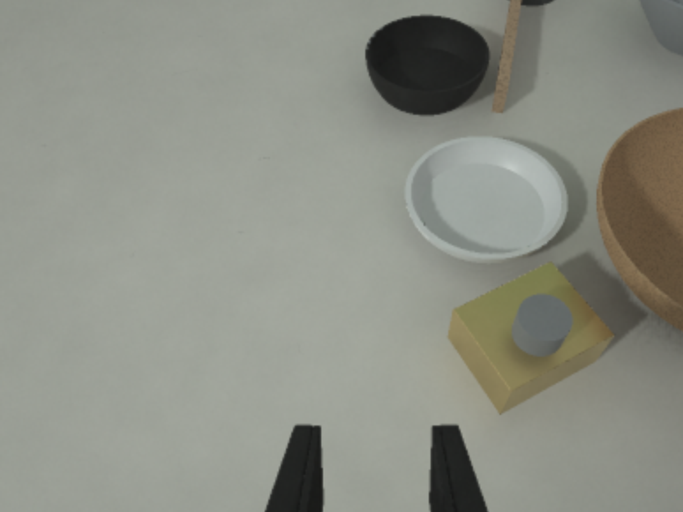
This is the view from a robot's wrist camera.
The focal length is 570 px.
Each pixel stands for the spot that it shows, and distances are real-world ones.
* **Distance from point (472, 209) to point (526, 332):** 0.120 m
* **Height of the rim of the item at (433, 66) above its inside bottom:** 0.022 m
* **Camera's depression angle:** 54 degrees
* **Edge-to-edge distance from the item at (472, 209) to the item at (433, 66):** 0.038 m
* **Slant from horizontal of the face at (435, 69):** 0 degrees
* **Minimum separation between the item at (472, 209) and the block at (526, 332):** 0.016 m
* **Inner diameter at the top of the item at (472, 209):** 0.092 m
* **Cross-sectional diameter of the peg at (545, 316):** 0.026 m
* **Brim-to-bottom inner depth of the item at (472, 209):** 0.014 m
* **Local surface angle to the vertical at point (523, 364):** 89 degrees
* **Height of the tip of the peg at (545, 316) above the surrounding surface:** 0.016 m
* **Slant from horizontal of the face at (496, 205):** 0 degrees
